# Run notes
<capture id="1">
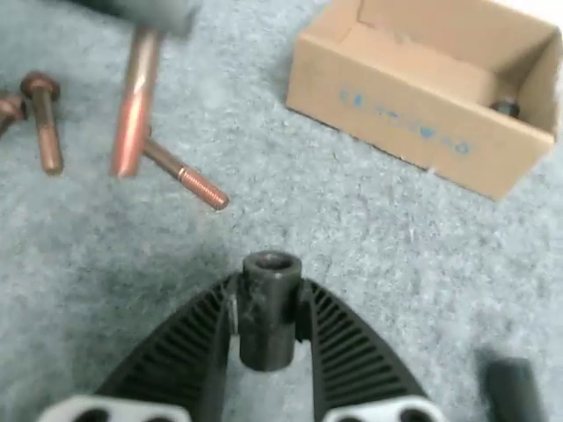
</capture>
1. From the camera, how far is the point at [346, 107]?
It's 0.247 metres away.
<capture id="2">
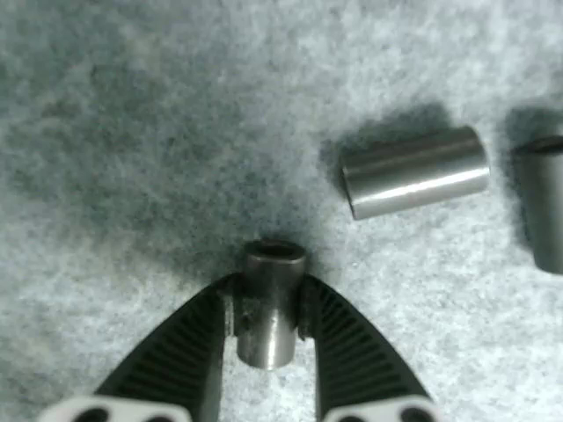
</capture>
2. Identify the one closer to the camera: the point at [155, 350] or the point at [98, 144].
The point at [155, 350] is in front.
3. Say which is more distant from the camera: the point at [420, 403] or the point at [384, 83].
The point at [384, 83] is further.
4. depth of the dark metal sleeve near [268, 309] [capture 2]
0.107 metres or so.
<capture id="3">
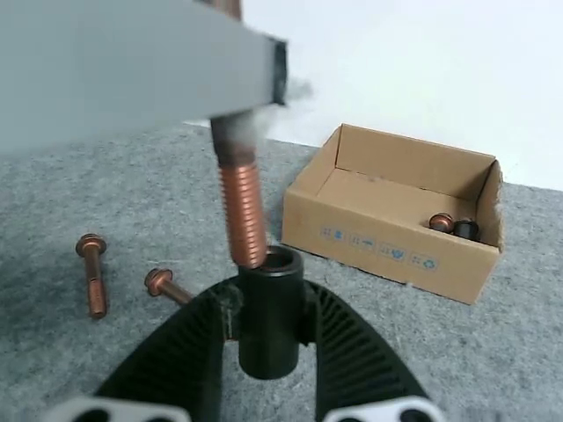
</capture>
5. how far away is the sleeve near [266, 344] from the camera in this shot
Roughly 0.111 metres.
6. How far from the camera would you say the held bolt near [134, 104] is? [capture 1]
Somewhere near 0.126 metres.
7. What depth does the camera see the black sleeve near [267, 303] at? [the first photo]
Depth: 0.114 metres.
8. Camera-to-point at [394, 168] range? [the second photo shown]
About 0.096 metres.
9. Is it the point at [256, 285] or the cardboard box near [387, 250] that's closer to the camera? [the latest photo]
The point at [256, 285] is nearer.
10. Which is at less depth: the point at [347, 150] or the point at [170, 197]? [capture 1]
The nearer one is the point at [170, 197].
